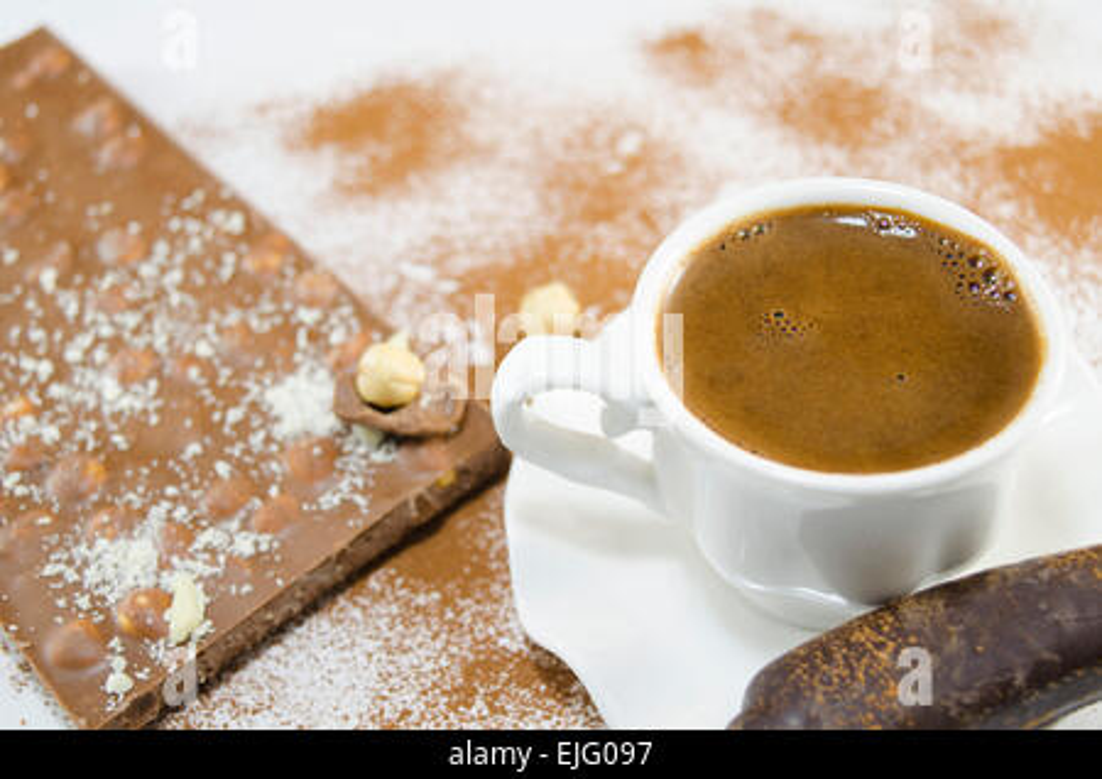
- depth check: the whole hazelnut on chocolate located at column 390, row 373 vs the white coffee cup located at column 753, row 493, which is farther
= whole hazelnut on chocolate
- Could a parallel gripper set to 10 cm close around the white coffee cup located at column 753, row 493? (yes/no)
= Yes.
- How wide does the coffee cup handle located at column 564, row 442 measure in cm? Digits only.
= 2.3
- Looking at the whole hazelnut on chocolate located at column 390, row 373, how wide is it in cm? Digits only.
= 1.2
- Which measures more along its longest side: the coffee cup handle located at column 564, row 442 or the espresso coffee located at column 850, row 339?
= espresso coffee
